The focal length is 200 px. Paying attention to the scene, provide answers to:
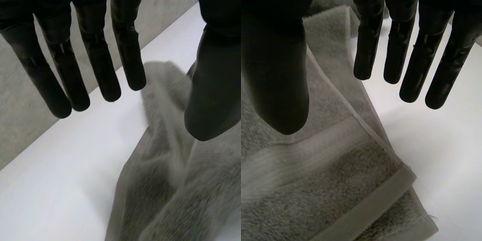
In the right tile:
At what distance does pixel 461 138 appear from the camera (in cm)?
29.4

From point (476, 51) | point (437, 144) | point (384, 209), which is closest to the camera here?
point (384, 209)

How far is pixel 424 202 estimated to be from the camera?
21.6 centimetres

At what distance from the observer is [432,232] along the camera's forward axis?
197 millimetres

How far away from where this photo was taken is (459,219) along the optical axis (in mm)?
212

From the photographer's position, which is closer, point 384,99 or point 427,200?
point 427,200

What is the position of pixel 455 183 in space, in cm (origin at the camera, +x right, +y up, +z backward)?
(11.7, -7.8, -24.1)

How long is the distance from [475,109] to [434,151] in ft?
0.516

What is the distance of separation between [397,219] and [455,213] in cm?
7.2

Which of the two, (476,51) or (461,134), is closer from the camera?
(461,134)

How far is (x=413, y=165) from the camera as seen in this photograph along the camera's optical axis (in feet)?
0.794

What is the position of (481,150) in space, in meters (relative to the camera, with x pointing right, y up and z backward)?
(0.179, -0.045, -0.287)

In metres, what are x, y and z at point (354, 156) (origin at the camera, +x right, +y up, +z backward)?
(-0.008, -0.041, -0.226)

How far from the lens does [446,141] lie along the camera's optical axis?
28.2 cm

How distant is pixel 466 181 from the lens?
0.807 ft

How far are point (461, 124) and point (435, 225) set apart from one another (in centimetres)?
17.4

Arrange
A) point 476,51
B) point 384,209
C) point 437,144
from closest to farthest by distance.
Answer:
1. point 384,209
2. point 437,144
3. point 476,51

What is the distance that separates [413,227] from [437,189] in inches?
2.27

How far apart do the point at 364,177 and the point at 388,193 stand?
29 millimetres

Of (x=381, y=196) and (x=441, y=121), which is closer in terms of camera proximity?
(x=381, y=196)

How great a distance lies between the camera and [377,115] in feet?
0.922

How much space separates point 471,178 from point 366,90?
19.1 centimetres

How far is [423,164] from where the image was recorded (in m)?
0.247
